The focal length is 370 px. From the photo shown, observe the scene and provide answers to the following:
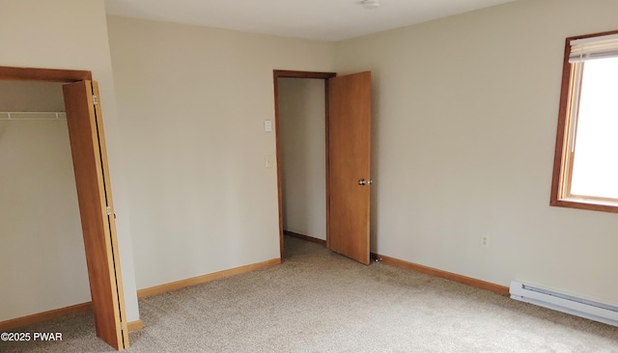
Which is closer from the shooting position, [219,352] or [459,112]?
[219,352]

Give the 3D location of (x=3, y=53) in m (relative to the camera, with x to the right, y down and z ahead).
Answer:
(-1.77, -0.71, 2.12)

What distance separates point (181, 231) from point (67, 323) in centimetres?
111

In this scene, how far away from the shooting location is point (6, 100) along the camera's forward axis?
8.75 ft

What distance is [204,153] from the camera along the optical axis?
3.52 meters

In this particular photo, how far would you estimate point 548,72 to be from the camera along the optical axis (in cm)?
280

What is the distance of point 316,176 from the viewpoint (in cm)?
468

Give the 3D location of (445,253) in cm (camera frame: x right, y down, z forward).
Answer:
(133, 75, 359)

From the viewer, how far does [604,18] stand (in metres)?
2.54

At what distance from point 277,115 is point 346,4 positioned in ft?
4.76

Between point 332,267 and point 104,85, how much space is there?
107 inches

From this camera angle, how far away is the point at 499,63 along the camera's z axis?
3.04m

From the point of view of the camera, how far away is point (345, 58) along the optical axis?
415 cm

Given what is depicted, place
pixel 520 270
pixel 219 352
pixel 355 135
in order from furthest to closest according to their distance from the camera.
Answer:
1. pixel 355 135
2. pixel 520 270
3. pixel 219 352

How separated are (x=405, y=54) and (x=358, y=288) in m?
2.31

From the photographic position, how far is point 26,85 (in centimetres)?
273

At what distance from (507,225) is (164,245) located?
306 centimetres

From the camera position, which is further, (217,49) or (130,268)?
(217,49)

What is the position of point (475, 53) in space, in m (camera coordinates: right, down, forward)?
(1.44, -1.06, 3.17)

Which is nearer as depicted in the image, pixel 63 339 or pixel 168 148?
pixel 63 339

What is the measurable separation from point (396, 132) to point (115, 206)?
2.65 metres

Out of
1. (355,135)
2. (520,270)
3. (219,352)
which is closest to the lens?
(219,352)

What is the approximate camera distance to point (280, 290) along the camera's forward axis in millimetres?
3406
